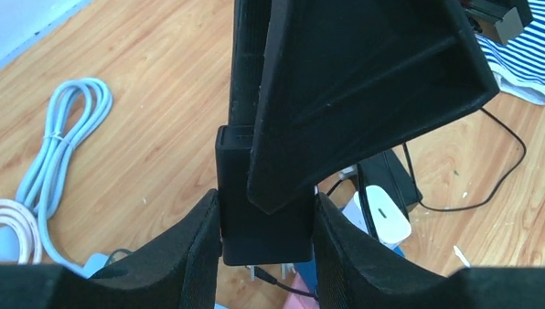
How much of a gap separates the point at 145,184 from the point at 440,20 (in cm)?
38.4

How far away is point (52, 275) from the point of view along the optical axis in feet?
0.122

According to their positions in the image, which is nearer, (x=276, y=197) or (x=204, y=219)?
(x=204, y=219)

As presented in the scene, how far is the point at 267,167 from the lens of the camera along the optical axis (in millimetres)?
123

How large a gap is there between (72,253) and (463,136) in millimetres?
435

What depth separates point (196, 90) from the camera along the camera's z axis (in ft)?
1.606

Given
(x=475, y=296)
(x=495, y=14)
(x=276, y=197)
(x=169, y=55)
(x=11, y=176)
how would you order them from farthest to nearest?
1. (x=169, y=55)
2. (x=11, y=176)
3. (x=276, y=197)
4. (x=495, y=14)
5. (x=475, y=296)

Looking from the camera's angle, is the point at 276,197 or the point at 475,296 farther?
the point at 276,197

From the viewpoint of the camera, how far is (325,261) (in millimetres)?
108

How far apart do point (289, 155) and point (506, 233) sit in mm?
357

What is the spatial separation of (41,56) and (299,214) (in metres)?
0.524

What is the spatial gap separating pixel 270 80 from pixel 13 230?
1.243ft

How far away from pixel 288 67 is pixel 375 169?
0.997 feet

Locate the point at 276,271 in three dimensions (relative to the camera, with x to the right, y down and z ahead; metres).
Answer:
(0.004, 0.112, 0.377)

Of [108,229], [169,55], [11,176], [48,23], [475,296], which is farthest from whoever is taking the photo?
[48,23]

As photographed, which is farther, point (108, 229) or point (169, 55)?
point (169, 55)

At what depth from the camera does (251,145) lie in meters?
0.133

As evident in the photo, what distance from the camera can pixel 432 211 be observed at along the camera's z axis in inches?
15.82

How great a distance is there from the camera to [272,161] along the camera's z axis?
0.399ft

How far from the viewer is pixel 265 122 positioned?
0.368 ft

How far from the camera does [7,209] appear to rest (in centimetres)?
38.5

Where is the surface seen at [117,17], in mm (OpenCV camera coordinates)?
(-222, -196, 559)

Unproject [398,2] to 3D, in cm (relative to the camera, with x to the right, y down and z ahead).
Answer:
(3.1, -3.8, 9.8)
